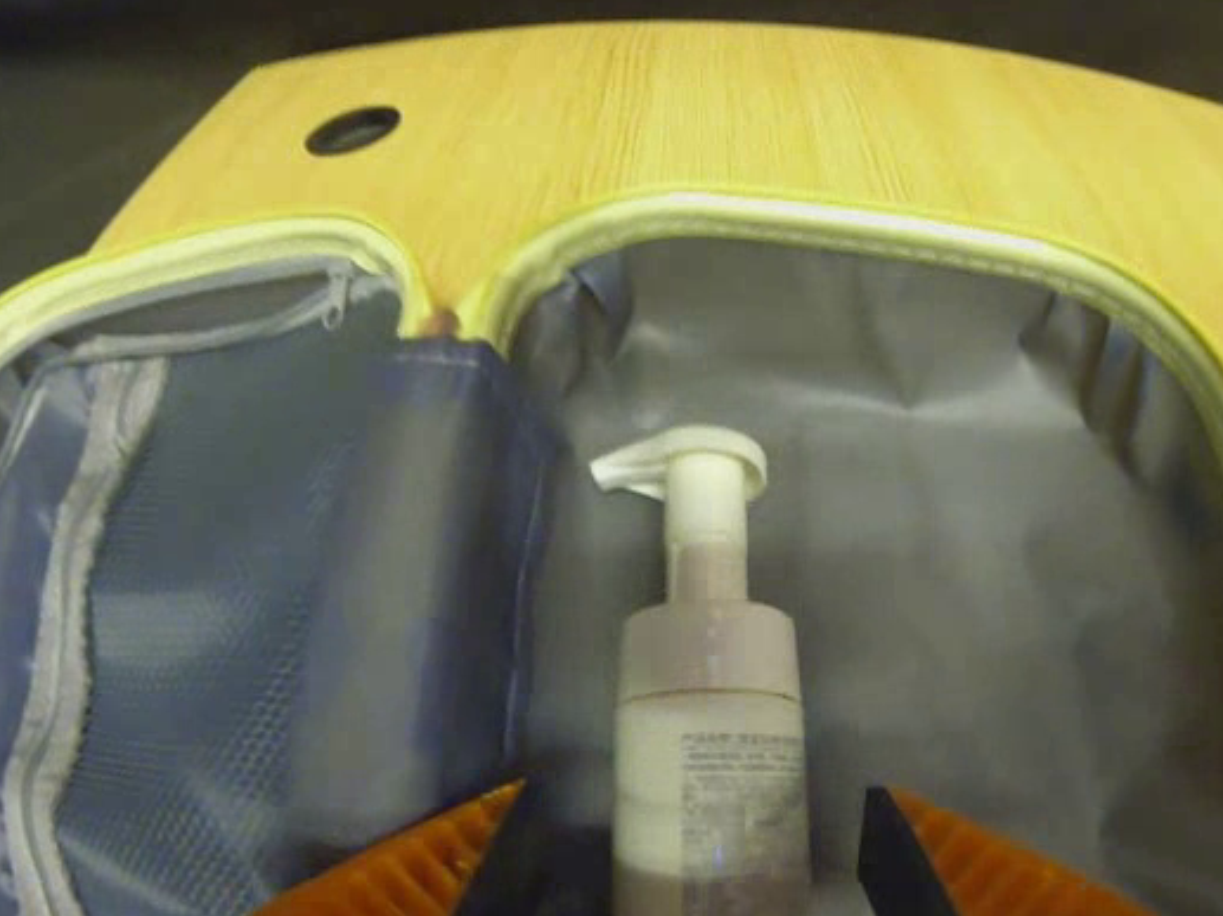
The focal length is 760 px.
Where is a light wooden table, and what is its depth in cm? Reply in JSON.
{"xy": [992, 143], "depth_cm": 36.1}
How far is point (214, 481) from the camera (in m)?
0.20
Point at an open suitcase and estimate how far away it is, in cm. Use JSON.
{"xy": [850, 415], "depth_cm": 25.0}
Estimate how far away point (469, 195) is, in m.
0.32
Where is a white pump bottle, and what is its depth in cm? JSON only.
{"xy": [710, 817], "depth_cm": 13.5}
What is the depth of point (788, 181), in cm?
33.5
